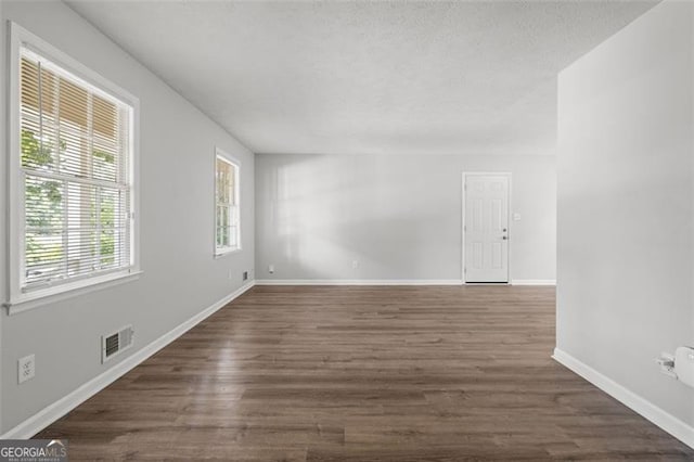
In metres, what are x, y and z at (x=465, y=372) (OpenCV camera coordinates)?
(0.93, 1.11, 2.55)

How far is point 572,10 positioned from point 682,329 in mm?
1953

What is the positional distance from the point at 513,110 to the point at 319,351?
3.44m

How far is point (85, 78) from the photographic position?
2.13 meters

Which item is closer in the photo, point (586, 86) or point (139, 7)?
point (139, 7)

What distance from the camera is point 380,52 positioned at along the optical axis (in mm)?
2482

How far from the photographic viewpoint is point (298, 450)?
5.51 feet

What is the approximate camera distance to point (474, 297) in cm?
519

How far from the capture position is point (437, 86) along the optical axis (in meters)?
3.12

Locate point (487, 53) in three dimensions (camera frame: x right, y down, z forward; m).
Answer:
(1.09, -1.38, 2.53)

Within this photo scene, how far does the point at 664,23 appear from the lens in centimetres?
187

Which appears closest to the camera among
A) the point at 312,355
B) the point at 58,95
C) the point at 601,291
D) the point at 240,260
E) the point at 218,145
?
the point at 58,95

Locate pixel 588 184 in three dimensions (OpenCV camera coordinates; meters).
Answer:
(1.81, -0.34, 2.44)

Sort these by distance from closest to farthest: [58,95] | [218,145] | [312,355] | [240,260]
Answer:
[58,95] → [312,355] → [218,145] → [240,260]

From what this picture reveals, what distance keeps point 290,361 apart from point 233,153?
354cm

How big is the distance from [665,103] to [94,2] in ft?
11.2

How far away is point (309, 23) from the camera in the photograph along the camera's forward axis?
6.97ft

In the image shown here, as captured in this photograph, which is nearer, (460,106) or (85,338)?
(85,338)

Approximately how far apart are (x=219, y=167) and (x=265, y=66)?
2.50m

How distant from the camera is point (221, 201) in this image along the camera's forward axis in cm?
493

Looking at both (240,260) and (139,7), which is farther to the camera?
(240,260)

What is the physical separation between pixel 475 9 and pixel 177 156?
2911 millimetres

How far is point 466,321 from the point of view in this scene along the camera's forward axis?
12.9ft
